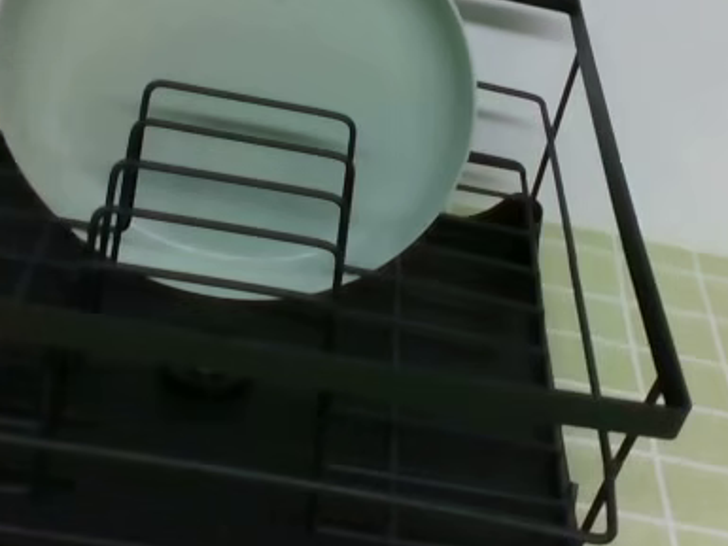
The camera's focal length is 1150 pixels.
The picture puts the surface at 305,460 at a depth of 48.1 centimeters.
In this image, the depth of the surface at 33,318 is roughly 33.7 centimeters.
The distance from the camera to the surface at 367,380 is 34.5 centimeters.
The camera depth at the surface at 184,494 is 45.0 centimeters.
